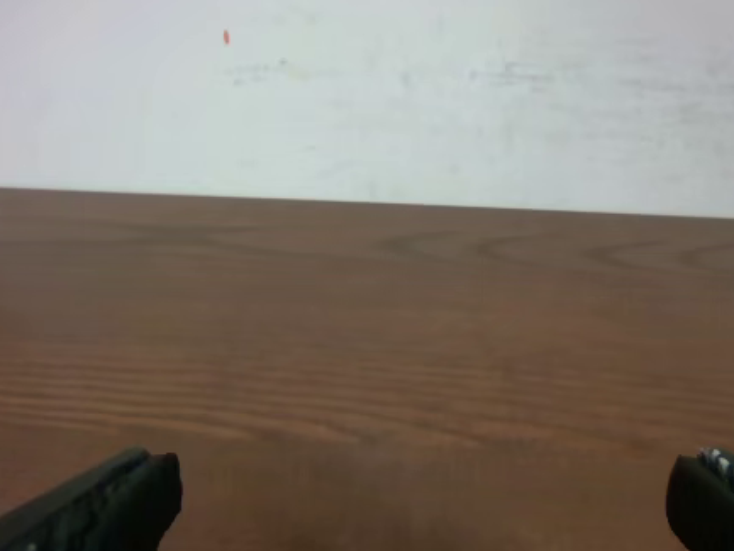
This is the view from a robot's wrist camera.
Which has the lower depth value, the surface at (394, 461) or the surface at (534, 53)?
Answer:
the surface at (394, 461)
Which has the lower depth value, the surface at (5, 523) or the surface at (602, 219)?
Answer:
the surface at (5, 523)
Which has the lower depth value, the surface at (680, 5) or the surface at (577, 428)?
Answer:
the surface at (577, 428)
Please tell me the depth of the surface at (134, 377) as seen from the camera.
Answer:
around 37.8 cm
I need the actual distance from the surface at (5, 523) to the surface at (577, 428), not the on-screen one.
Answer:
around 31.3 cm
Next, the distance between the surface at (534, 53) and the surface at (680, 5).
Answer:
around 14.3 cm
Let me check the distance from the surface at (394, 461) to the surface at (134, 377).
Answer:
around 18.5 cm
